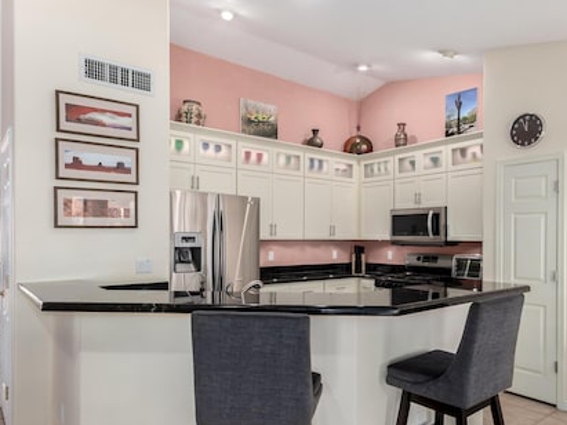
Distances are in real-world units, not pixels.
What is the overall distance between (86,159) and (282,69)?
9.47ft

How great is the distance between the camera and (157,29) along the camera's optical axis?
10.8 ft

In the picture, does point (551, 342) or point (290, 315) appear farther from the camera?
point (551, 342)

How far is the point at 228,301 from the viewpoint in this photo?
1.87 meters

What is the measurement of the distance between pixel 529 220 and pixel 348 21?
7.17 feet

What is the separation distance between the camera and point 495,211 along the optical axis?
3715mm

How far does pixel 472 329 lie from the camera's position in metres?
1.72

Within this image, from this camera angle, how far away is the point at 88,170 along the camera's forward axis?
117 inches

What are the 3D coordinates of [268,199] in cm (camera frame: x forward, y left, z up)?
(479, 15, 13)

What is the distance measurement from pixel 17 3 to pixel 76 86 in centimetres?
52

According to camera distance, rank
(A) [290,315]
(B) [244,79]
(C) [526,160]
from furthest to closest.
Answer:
1. (B) [244,79]
2. (C) [526,160]
3. (A) [290,315]

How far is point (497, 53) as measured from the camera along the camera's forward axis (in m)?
3.74

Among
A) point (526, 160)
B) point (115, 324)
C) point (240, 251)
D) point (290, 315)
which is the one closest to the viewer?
point (290, 315)

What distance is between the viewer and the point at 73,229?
2.93 metres

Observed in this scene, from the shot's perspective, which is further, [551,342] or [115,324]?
[551,342]

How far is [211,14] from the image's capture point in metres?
3.80

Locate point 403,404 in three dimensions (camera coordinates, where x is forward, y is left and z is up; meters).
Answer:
(1.98, -0.56, -0.90)

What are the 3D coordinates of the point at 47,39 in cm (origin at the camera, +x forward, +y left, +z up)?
(291, 141, 104)

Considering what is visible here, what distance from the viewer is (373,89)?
5776 millimetres

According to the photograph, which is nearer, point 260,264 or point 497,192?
point 497,192

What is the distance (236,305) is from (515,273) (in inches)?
112

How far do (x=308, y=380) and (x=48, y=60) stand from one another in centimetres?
253

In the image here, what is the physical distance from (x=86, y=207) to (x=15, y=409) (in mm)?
1276
